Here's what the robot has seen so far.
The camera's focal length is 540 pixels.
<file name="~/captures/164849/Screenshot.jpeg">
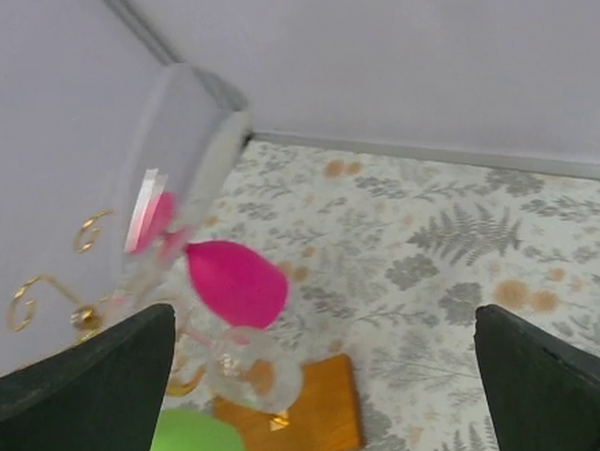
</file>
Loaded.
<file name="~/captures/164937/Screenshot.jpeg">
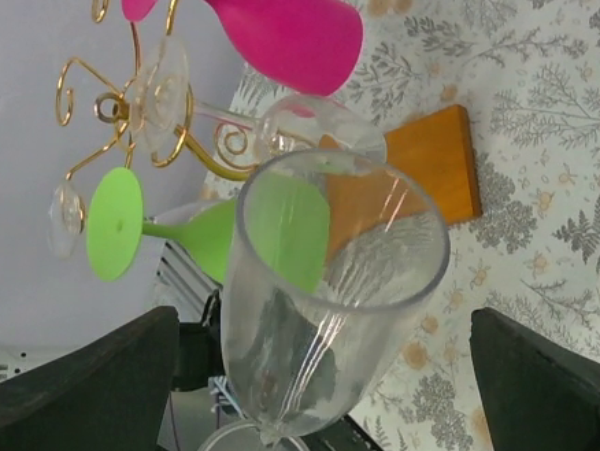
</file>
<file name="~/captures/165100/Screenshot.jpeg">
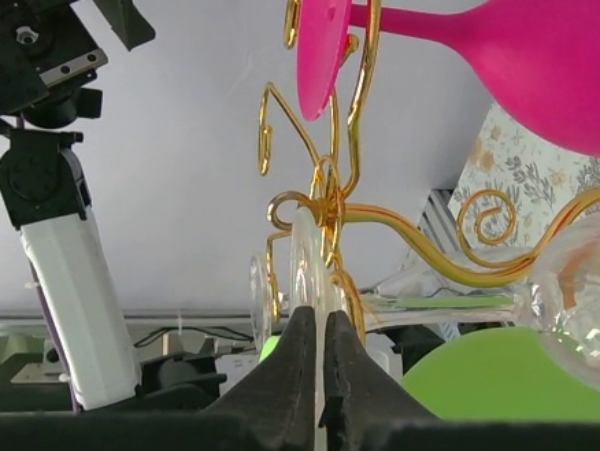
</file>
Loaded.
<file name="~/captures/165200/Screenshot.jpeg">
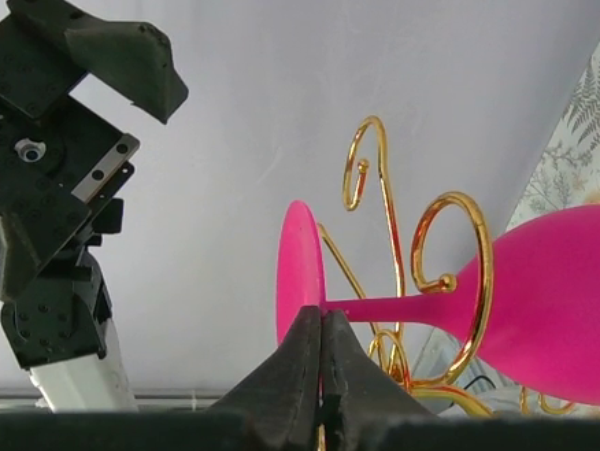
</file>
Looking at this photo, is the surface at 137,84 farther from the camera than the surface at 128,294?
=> no
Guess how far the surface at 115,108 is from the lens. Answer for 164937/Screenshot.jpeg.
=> 0.412 metres
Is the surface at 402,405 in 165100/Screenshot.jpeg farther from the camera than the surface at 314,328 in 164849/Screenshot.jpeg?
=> no
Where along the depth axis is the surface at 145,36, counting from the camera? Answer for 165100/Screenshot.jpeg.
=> 0.386 metres
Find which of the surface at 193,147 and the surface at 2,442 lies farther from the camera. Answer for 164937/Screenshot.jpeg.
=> the surface at 193,147
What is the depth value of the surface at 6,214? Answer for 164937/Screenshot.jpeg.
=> 0.827 metres
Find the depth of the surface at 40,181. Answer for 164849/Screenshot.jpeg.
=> 0.863 metres
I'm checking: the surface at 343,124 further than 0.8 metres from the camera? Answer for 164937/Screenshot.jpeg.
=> no
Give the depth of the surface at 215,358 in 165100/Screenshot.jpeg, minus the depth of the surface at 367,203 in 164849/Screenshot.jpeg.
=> -0.274 metres
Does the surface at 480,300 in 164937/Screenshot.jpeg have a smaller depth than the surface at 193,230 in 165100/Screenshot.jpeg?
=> yes
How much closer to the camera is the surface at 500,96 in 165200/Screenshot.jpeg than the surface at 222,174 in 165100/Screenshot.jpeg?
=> 0.118 metres
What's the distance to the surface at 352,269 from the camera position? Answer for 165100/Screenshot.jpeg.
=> 0.935 metres
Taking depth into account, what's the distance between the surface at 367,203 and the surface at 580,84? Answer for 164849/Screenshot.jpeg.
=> 0.350 metres
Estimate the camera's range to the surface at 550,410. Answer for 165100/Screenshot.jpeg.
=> 0.249 metres
